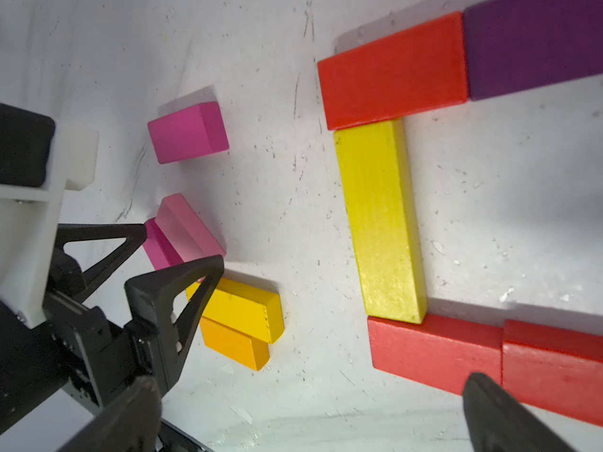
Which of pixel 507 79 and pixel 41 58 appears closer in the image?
pixel 507 79

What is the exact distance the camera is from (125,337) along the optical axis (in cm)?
17.6

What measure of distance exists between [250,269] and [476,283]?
148 mm

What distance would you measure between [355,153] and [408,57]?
4.1cm

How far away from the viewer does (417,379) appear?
0.533 feet

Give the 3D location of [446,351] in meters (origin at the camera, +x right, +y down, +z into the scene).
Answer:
(0.067, 0.053, 0.148)

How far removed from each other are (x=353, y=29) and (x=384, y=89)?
34 mm

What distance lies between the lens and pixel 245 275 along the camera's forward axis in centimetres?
24.0

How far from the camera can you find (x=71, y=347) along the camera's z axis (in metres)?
0.16

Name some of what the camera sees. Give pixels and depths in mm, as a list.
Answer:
- dark purple block [599,15]: 86 mm
- orange block [234,344]: 251 mm
- shorter yellow block [248,306]: 226 mm
- long yellow wooden block [381,223]: 146 mm
- red block [393,72]: 122 mm

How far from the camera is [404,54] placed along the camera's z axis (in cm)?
11.8

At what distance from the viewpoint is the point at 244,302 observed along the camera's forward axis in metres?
0.23

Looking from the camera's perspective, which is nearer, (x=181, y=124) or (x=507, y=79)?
(x=507, y=79)

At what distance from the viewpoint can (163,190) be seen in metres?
0.27

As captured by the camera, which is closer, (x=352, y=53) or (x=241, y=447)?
(x=352, y=53)

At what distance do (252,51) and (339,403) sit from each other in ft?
0.71

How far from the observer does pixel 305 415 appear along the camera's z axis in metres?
0.26

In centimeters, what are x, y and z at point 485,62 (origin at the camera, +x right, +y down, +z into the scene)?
(6.2, -5.1, 10.4)
